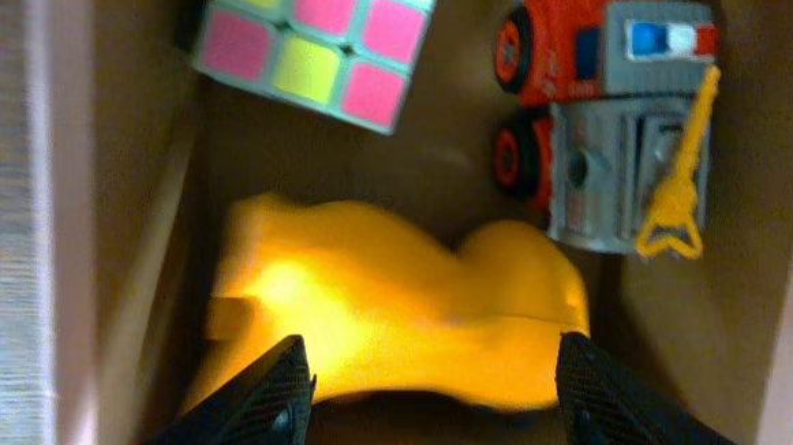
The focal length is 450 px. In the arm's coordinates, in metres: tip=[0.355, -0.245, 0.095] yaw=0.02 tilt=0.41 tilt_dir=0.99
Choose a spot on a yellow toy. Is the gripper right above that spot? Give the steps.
Yellow toy: at (419, 317)
Spot straight below the gripper: (405, 300)
Gap right in the picture ≈ 0.004 m
Gap up in the picture ≈ -0.005 m
Picture right, in the arm's axes = (cos(yaw), sin(yaw)) = (cos(0.02), sin(0.02)) = (1.000, 0.020)
Picture up, in the arm's axes = (-sin(yaw), cos(yaw)) = (-0.020, 1.000)
Move = gap right × picture right + gap up × picture up = 0.004 × (1.000, 0.020) + (-0.005) × (-0.020, 1.000) = (0.004, -0.005) m
Goal = tip + move = (0.355, -0.245) + (0.004, -0.005) = (0.359, -0.250) m
Distance to move = √(0.004² + (-0.005)²) = 0.006 m
Lined up (within 0.02 m)? 0.006 < 0.02, so yes
